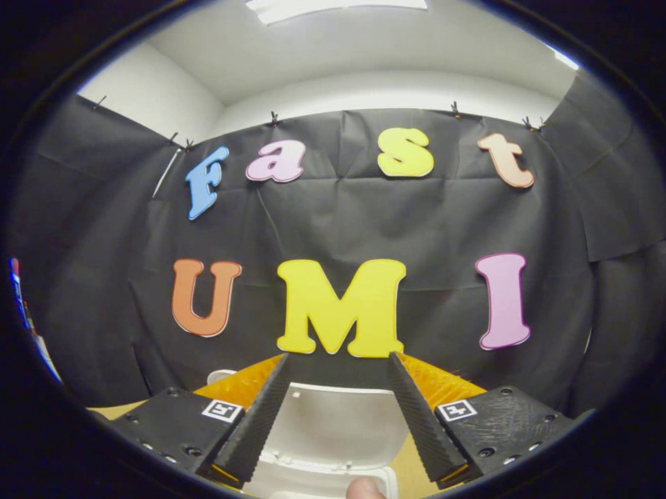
Which is the closer of the two, the spot at [358, 181] or the spot at [339, 290]? I'd say the spot at [339, 290].
Is the spot at [263, 126] nearer to the point the photo was taken from than the spot at [427, 193]? Yes or no? no
Need to know the nearer one: the spot at [185, 212] or the spot at [490, 330]. It looks like the spot at [490, 330] is nearer.
